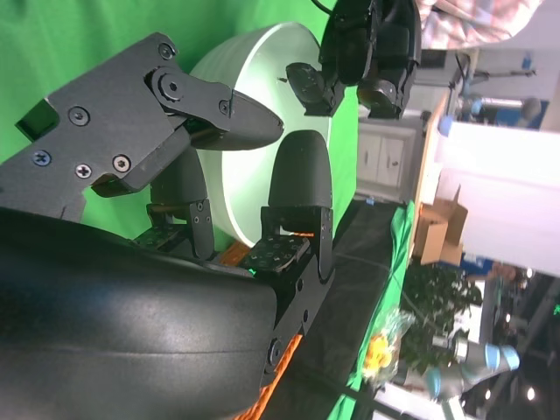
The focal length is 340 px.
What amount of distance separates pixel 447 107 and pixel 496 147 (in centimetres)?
39.1

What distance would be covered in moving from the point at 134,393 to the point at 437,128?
2.262 m

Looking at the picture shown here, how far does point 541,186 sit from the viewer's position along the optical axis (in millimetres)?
2111

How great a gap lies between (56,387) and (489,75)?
190.95 inches

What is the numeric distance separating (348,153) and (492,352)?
87.9cm

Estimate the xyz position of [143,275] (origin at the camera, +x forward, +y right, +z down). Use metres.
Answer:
(0.075, -0.031, 0.015)

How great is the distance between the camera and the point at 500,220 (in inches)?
91.88

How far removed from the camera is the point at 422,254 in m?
2.301

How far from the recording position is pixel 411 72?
0.300 meters

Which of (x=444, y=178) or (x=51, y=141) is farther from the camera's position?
(x=444, y=178)

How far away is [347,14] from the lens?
0.282 meters

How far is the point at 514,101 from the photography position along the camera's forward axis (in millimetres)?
2338

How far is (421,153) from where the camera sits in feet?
6.670

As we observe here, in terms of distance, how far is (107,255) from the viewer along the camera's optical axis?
0.073 m

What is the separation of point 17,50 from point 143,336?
0.646 ft

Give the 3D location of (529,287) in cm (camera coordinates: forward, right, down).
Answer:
(474.9, 346.7, 110.4)

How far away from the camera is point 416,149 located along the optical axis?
2.030 meters

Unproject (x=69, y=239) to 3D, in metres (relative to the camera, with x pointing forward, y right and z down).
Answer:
(0.071, -0.045, 0.006)

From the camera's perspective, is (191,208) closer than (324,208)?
No

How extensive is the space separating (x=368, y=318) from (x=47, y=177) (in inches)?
41.30

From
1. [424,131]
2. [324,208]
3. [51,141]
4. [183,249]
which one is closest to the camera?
[51,141]

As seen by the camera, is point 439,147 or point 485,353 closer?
point 485,353

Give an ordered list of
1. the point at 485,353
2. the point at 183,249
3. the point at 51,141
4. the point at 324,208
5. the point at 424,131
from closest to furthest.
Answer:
the point at 51,141 < the point at 324,208 < the point at 183,249 < the point at 485,353 < the point at 424,131
